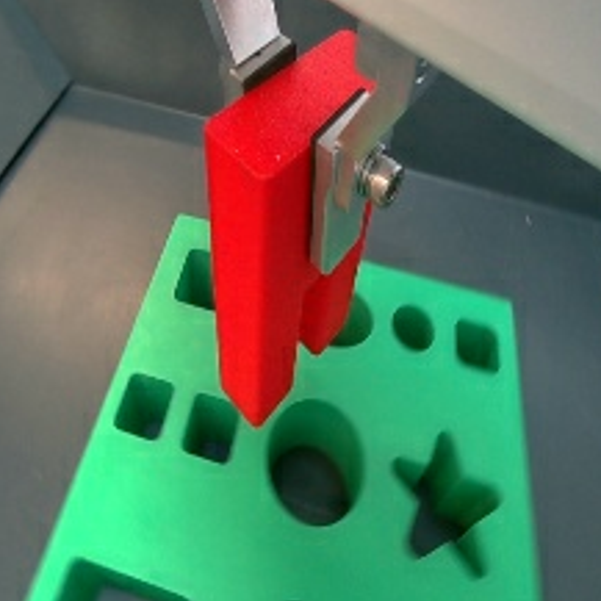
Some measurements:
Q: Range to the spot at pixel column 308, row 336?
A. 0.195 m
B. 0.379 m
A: A
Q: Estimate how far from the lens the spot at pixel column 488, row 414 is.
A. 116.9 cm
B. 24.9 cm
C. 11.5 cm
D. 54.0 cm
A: B
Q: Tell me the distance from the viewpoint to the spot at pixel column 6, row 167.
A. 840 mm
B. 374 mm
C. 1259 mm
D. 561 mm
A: B
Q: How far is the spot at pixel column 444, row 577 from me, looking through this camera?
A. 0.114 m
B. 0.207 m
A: B
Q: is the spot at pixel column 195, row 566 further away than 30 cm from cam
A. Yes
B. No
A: B
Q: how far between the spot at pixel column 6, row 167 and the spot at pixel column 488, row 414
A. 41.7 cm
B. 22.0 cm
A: A
